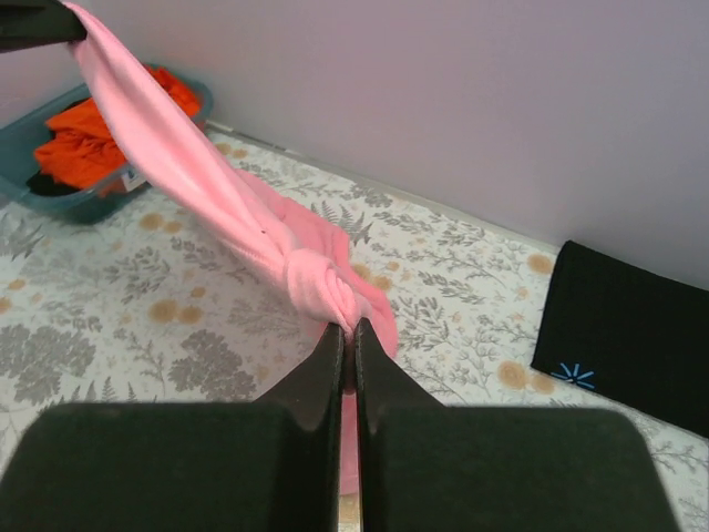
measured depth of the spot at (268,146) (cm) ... 83
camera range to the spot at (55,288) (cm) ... 64
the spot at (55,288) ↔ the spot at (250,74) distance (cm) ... 47
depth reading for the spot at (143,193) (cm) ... 76
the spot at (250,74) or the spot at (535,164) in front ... spot at (535,164)
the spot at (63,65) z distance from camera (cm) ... 78
